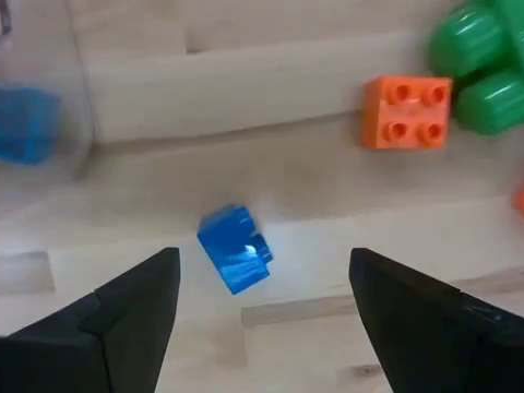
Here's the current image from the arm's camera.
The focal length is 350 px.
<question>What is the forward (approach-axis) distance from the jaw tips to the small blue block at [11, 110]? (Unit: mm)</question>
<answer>Around 51 mm.</answer>
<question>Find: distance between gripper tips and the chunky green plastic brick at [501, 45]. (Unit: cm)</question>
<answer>Around 13.7 cm.</answer>
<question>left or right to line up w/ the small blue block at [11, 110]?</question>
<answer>Left.</answer>
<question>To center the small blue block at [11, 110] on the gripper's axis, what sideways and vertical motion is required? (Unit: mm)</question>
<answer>Left: 102 mm, up: 41 mm.</answer>
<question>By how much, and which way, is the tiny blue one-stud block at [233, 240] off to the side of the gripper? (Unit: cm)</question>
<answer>Left: 1.1 cm.</answer>
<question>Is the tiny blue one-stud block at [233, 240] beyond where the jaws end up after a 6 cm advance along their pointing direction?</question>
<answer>No.</answer>
